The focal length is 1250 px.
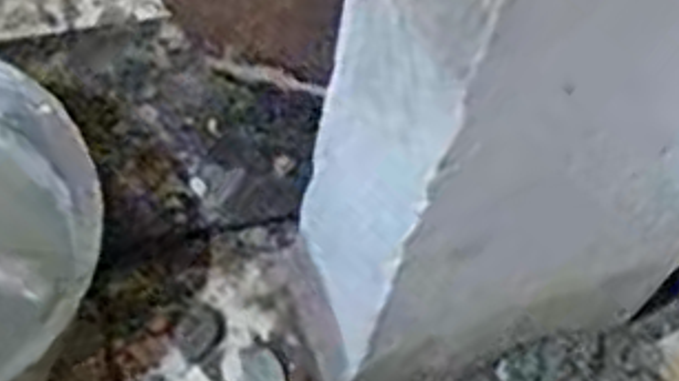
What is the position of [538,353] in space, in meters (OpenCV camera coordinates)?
(0.125, 0.102, 0.808)

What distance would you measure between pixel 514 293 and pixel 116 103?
1.178 ft

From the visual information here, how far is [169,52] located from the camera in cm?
92.6

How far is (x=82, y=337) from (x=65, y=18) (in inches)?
9.59

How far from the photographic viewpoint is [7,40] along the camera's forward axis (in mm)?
904

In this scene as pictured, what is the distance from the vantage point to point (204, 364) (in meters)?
0.836

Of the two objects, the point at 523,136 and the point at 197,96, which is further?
the point at 197,96

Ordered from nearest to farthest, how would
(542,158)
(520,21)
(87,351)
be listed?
(520,21) → (542,158) → (87,351)

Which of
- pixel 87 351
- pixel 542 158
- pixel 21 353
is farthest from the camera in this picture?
pixel 87 351

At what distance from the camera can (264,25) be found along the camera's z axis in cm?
83.5

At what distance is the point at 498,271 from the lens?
654 mm

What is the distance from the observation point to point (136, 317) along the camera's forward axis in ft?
2.785

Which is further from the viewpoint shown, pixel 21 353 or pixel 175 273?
pixel 175 273

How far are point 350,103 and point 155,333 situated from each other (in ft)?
1.033

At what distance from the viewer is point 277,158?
88.7 cm

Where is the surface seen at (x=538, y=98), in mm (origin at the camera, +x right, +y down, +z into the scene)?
(73, -34, 471)

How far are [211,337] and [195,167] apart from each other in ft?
0.418

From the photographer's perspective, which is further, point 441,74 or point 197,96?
point 197,96

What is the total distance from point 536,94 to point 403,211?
95 millimetres

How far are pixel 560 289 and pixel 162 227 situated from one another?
11.58 inches

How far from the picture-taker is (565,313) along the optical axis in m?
0.774

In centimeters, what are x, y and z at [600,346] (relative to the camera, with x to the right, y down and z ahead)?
(16.3, 9.8, 81.0)

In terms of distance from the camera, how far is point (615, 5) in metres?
0.422
